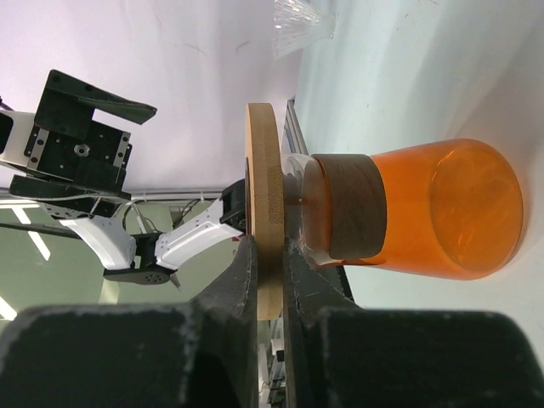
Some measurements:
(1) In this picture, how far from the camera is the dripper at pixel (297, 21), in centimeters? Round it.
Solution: about 47 centimeters
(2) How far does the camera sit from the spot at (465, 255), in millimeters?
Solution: about 183 millimeters
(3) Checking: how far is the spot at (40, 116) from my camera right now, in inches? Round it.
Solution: about 14 inches
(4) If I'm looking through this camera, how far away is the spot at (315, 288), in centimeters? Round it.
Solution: about 9 centimeters
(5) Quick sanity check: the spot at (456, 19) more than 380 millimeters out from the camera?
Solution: nope
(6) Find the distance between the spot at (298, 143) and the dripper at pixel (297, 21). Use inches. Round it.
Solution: about 11 inches
